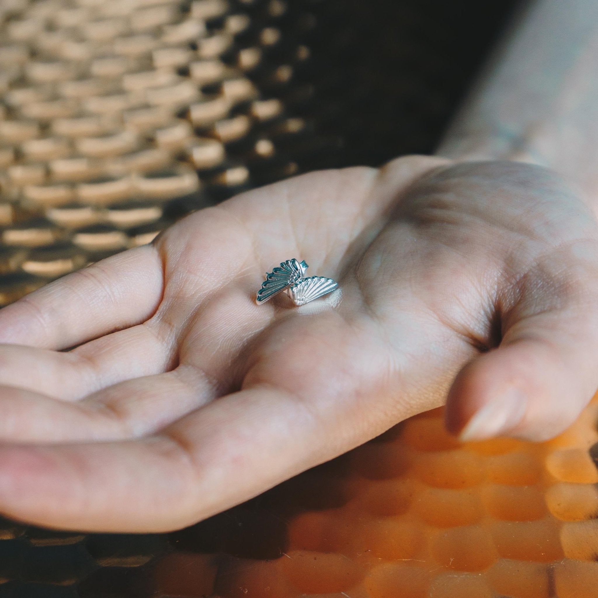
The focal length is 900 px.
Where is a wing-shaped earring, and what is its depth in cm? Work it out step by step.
Position in the image: (281, 279)
Edges: (255, 300), (304, 260)
Size in pixels = sqrt((304 - 255)^2 + (300 - 260)^2) = 63 px
Physical size: about 1.2 cm
Depth = focal length * physical size / size in pixels = 900 * 1.2 / 63 = 17.1 cm
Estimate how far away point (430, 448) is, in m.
0.165
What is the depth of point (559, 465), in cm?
16.3
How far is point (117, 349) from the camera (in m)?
0.163
